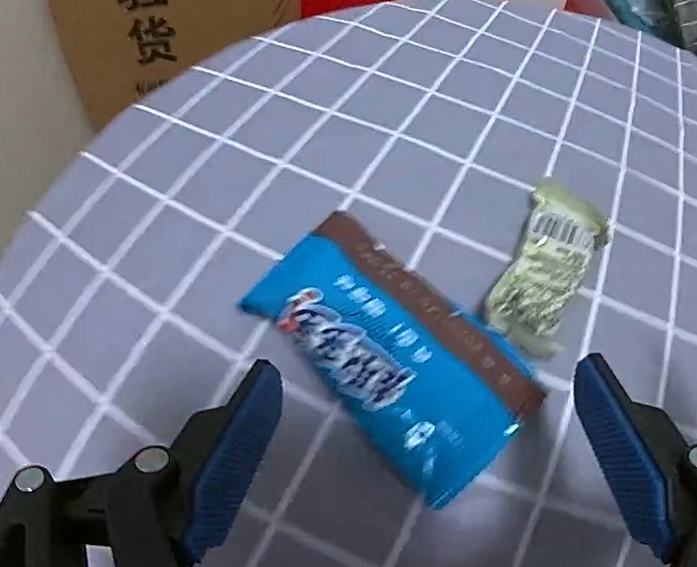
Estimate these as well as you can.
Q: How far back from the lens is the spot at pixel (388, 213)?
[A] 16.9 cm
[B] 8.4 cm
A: A
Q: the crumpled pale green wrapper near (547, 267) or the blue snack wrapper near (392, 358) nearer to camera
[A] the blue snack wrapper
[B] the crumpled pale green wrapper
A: A
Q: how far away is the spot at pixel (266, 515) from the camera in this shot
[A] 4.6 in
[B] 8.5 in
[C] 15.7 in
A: A
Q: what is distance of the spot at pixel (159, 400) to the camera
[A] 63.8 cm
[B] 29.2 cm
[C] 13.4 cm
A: C
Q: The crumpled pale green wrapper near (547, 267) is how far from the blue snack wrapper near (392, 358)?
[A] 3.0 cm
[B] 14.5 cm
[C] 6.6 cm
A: C
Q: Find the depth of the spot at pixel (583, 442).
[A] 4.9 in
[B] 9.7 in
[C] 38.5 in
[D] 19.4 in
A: A
